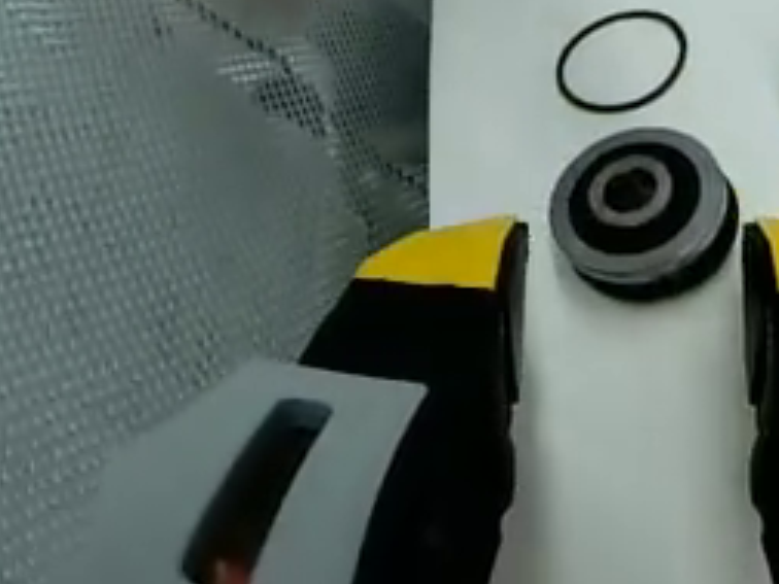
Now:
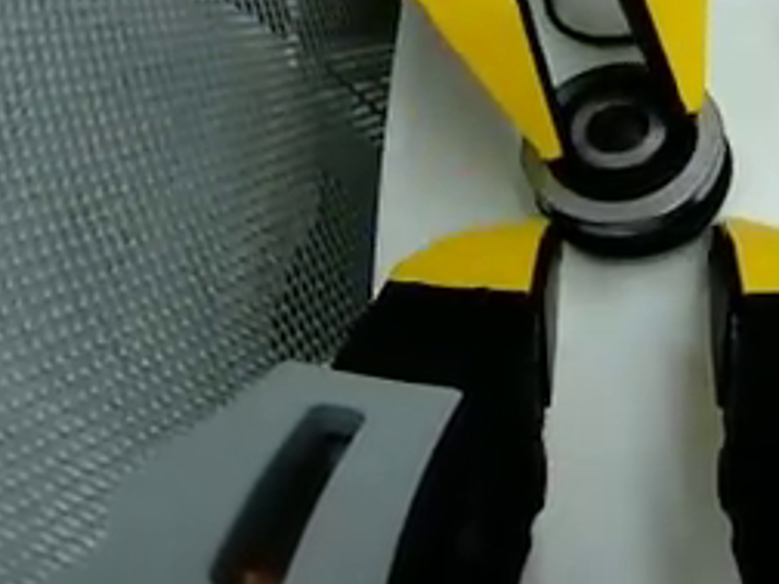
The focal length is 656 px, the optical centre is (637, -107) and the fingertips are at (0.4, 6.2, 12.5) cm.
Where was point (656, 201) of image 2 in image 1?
[671, 248]
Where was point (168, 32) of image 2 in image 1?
[221, 149]
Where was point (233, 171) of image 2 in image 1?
[296, 267]
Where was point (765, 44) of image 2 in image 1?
[757, 95]
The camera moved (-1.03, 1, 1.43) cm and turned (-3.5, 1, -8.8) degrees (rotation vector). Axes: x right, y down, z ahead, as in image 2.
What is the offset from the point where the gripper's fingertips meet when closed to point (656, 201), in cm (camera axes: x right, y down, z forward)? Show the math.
Same point in image 1: (671, 248)
Lens distortion: too large to triangulate
Estimated depth ≈ 11.4 cm
Right of the camera ≈ 0.4 cm
Down from the camera ≈ 5.8 cm
From the fingertips = (right, down, depth) − fingertips = (0.4, 5.8, 11.4) − (0.4, 6.2, 12.5) = (0.0, -0.4, -1.1) cm
Would closing now pinch that exact spot? yes
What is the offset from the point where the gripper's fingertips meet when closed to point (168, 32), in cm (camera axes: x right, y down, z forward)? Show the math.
Same point in image 1: (221, 149)
Lens distortion: too large to triangulate
Estimated depth ≈ 13.6 cm
Right of the camera ≈ -12.2 cm
Down from the camera ≈ 3.6 cm
From the fingertips = (right, down, depth) − fingertips = (-12.2, 3.6, 13.6) − (0.4, 6.2, 12.5) = (-12.6, -2.6, 1.1) cm
Would closing now pinch that exact spot? no
